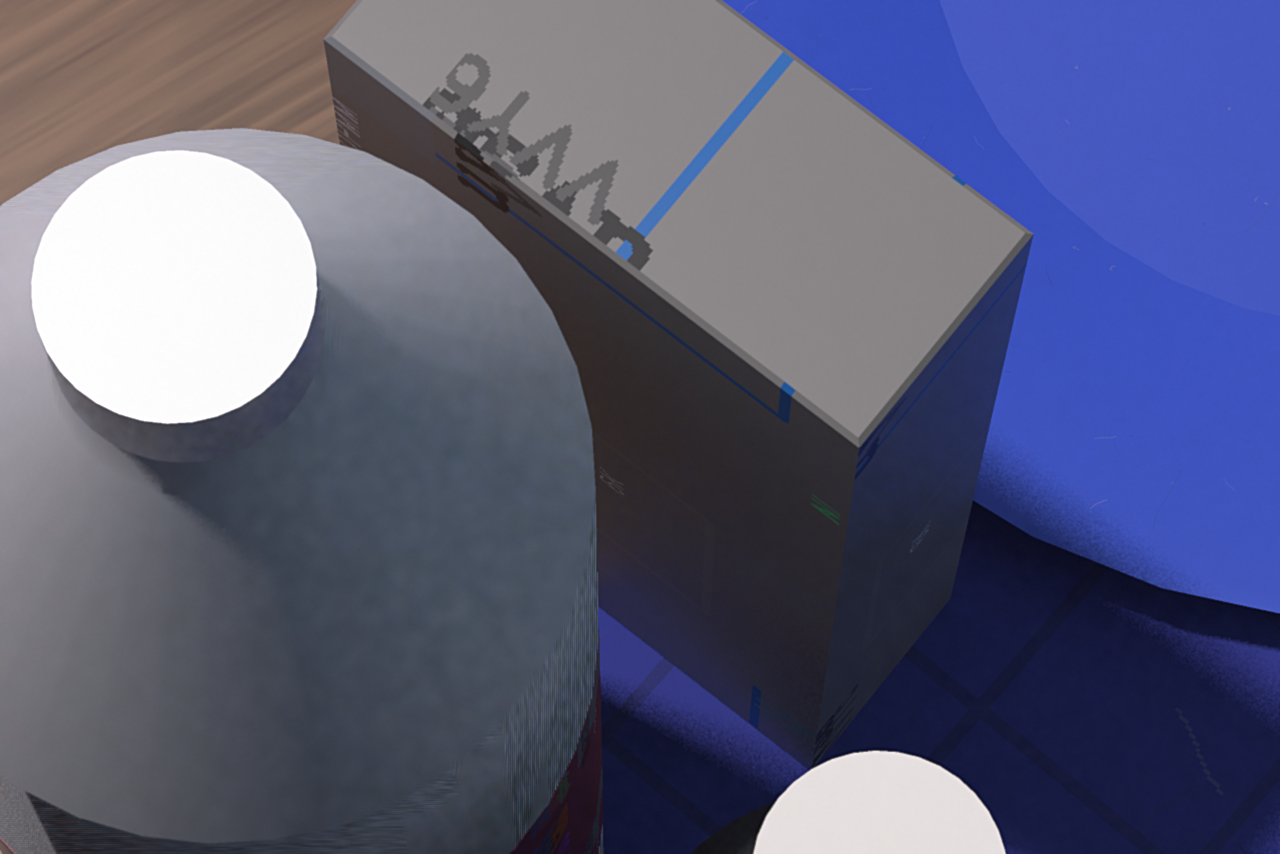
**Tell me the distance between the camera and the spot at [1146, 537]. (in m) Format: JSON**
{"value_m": 0.892}

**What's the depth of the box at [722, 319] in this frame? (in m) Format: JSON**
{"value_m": 0.717}

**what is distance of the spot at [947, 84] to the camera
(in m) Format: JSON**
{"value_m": 0.926}

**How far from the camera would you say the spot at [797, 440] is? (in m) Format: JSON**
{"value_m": 0.731}

